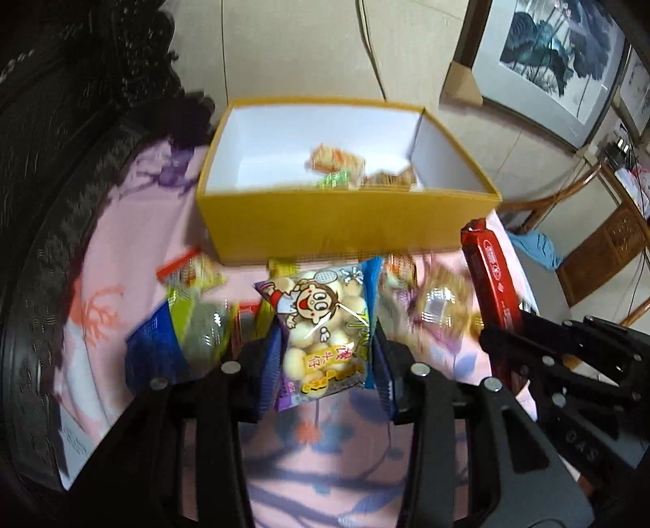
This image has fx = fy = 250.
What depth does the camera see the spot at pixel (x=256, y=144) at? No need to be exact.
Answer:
The camera is 38 cm from the spot at pixel (x=256, y=144).
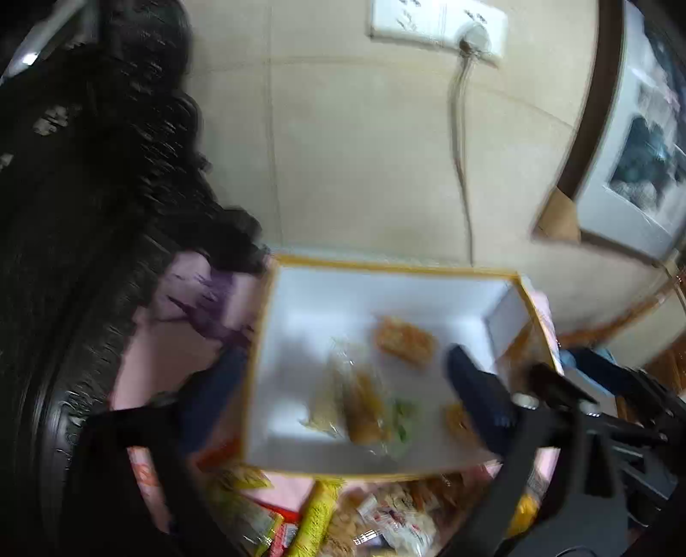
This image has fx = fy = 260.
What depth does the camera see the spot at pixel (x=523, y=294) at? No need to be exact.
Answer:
The camera is 28 cm from the spot at pixel (x=523, y=294).
